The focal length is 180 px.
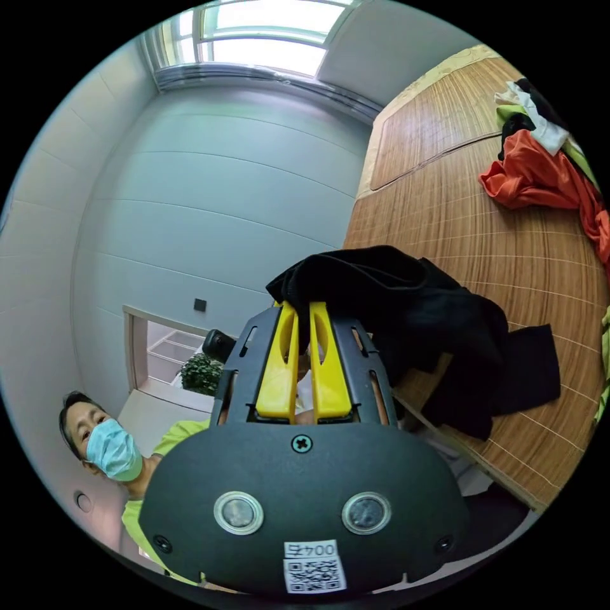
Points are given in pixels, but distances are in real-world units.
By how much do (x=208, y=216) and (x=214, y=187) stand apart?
38.3 cm

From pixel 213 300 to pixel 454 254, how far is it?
7.115ft

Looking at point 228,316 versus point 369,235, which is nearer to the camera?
point 369,235

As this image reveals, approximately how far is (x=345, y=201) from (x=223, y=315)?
2.071m

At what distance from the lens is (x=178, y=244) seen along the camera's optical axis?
5.490 feet

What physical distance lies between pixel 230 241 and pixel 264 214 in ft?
1.580

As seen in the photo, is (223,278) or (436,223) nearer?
(436,223)

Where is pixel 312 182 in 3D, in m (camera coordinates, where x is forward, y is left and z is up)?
(1.826, -0.072, 1.570)

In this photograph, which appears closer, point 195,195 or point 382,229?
point 382,229

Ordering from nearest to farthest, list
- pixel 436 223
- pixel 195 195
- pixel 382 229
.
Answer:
pixel 436 223
pixel 382 229
pixel 195 195

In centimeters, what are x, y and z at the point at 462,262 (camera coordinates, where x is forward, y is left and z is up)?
(33.4, -39.3, 12.3)

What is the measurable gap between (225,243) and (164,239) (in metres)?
0.790

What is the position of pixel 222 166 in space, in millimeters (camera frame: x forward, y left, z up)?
(1576, 1017, 1751)

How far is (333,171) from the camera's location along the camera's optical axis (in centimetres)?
183.8

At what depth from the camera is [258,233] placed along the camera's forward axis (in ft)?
6.082

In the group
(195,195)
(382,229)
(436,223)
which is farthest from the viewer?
(195,195)

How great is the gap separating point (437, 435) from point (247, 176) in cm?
253.3

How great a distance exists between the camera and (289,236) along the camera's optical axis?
1920mm

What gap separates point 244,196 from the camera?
172.5cm

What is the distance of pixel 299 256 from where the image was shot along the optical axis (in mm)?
1967

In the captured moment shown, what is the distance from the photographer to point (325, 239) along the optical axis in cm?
198.9

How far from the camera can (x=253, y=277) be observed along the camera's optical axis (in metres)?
1.955

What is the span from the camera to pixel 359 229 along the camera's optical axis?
0.904 metres
